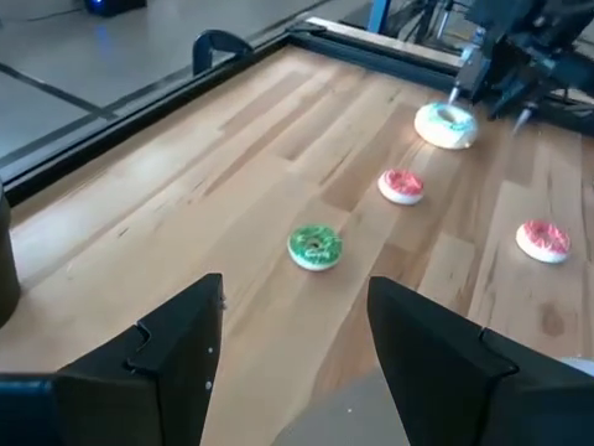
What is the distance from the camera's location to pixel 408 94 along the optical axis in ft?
2.153

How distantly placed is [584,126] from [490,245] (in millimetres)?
363

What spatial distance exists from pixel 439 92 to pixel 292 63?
25.0 cm

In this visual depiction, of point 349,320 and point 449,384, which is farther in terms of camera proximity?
point 349,320

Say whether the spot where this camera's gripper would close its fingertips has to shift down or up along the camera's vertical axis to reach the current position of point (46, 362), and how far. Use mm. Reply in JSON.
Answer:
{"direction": "down", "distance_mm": 77}

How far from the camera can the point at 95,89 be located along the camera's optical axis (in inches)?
92.91

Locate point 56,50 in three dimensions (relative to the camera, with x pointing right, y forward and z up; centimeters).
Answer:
(-169.8, 269.7, 121.9)

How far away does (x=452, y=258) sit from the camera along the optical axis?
396 mm

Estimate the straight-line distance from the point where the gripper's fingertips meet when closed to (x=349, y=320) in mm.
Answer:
229

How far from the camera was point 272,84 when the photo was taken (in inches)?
24.46

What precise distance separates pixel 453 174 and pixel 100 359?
504 millimetres

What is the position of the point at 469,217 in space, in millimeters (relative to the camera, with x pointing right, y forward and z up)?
(185, 445, 6)

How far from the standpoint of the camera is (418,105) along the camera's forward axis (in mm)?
631

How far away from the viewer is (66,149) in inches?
16.25

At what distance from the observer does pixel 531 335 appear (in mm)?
342

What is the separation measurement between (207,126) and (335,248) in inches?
10.14

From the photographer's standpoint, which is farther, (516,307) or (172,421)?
(516,307)

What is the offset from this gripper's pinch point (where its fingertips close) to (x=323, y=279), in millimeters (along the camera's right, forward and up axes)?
(21, 244, -29)

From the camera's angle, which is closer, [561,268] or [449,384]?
[449,384]

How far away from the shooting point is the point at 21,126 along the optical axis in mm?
2004

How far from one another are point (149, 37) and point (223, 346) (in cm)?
331.8

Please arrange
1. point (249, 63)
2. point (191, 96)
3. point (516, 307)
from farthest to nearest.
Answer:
point (249, 63) → point (191, 96) → point (516, 307)

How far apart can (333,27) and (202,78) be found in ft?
1.342

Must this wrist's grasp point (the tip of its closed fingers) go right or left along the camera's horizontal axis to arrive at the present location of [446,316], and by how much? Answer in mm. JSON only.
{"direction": "right", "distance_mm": 28}

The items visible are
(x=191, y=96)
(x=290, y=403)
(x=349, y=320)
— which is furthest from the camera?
(x=191, y=96)

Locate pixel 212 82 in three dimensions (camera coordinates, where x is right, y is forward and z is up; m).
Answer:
(-0.126, 0.587, 0.208)

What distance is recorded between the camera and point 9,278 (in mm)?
267
